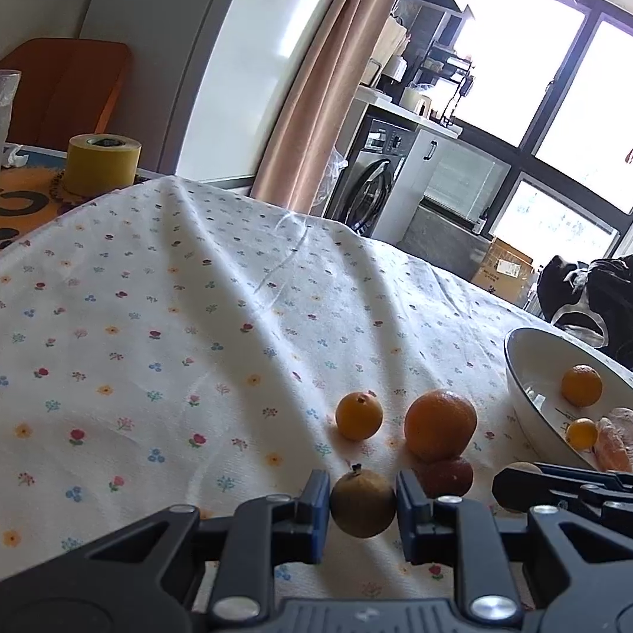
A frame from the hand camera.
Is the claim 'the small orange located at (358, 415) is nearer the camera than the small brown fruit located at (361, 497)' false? Yes.
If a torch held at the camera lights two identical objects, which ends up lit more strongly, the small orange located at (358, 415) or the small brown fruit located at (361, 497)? The small brown fruit.
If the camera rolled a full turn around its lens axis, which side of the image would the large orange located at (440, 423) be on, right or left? Right.
